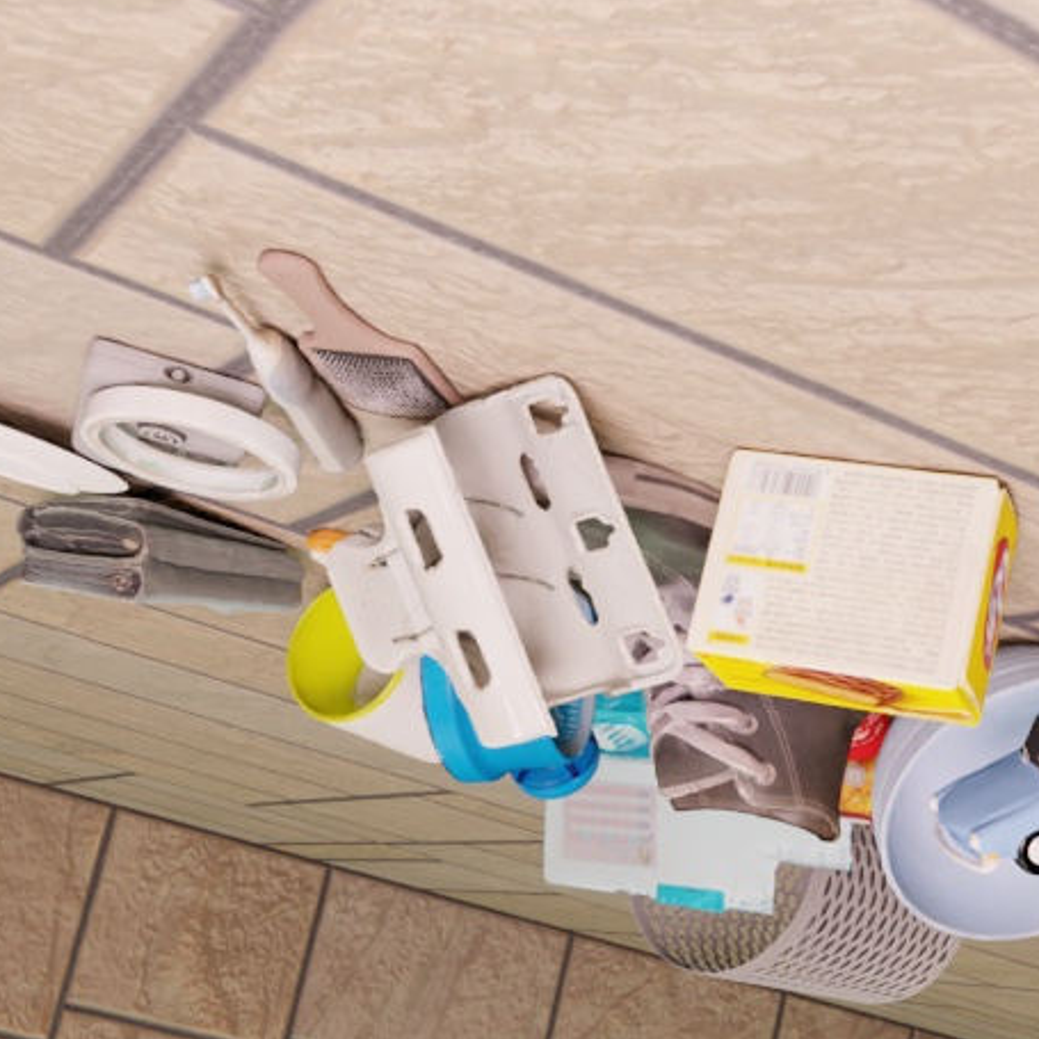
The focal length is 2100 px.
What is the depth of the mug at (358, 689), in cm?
119.7
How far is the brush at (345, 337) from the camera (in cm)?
76.7
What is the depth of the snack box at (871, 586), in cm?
79.4
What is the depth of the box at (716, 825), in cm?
128.3
